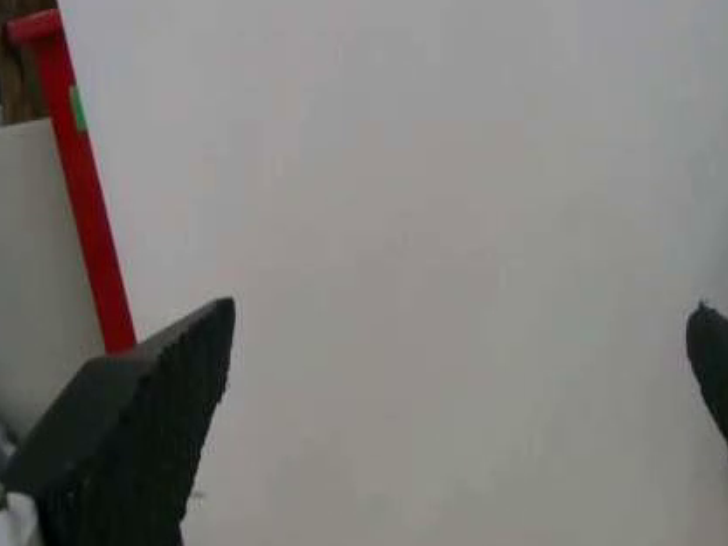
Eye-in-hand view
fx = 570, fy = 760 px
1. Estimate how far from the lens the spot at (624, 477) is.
45.9 cm
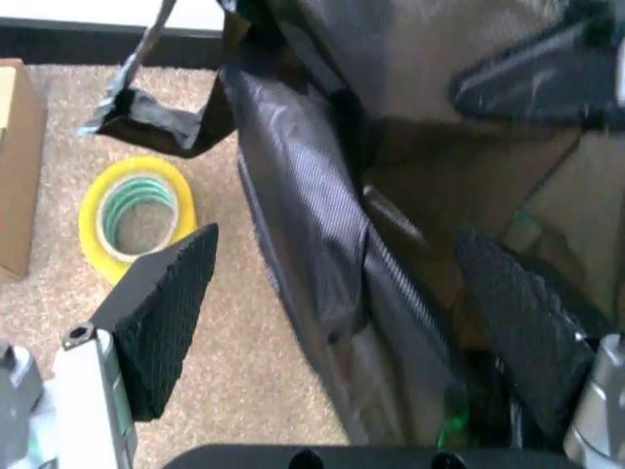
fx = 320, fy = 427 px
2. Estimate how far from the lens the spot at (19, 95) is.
35.1 cm
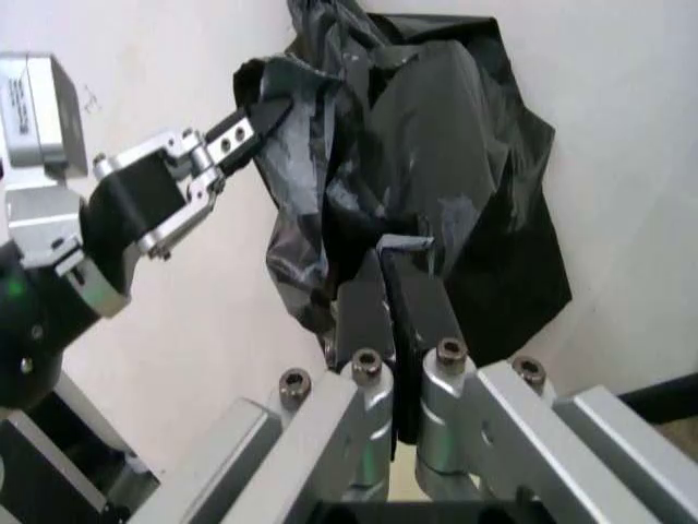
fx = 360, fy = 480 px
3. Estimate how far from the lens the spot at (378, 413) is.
8.7 cm
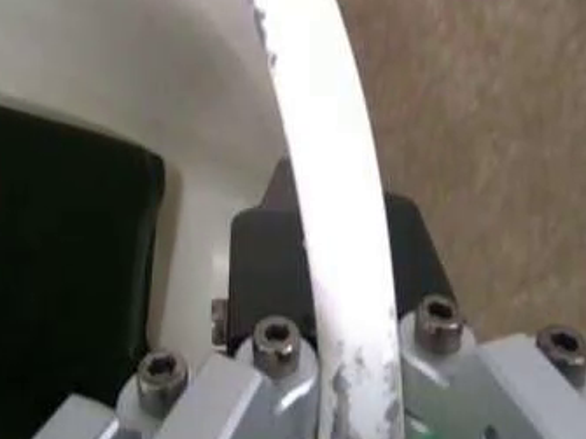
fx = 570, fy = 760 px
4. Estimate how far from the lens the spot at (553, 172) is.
34.8 cm
